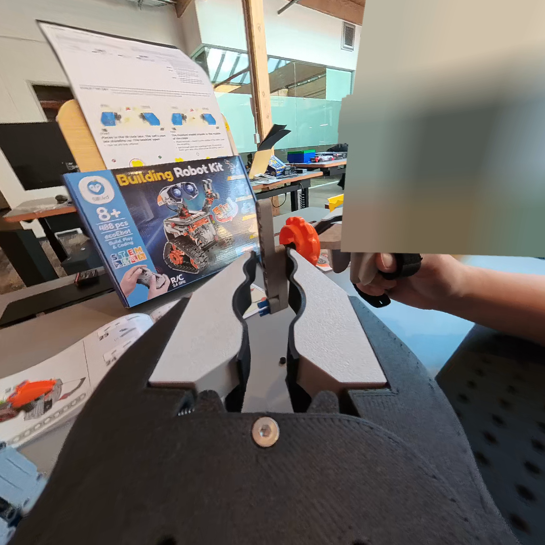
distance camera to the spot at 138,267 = 39 cm.
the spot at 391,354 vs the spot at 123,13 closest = The spot at 391,354.
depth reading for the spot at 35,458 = 21 cm.
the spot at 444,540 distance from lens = 4 cm.
